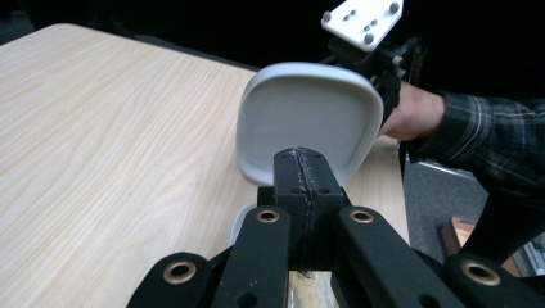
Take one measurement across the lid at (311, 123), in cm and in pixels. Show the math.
Physical span ~ 7.3 cm
Opposite edges: (238, 123), (379, 123)
Apparent span = 379 - 238 = 141 px
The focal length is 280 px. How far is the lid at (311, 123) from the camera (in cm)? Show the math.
Depth = focal length * physical span / apparent span = 280 * 7.3 / 141 = 14.5 cm
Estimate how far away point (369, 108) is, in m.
0.142
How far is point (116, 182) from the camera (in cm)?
28.0
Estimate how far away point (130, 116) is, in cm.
35.1
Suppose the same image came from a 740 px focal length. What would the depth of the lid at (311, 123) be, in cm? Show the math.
Depth = focal length * physical span / apparent span = 740 * 7.3 / 141 = 38.3 cm
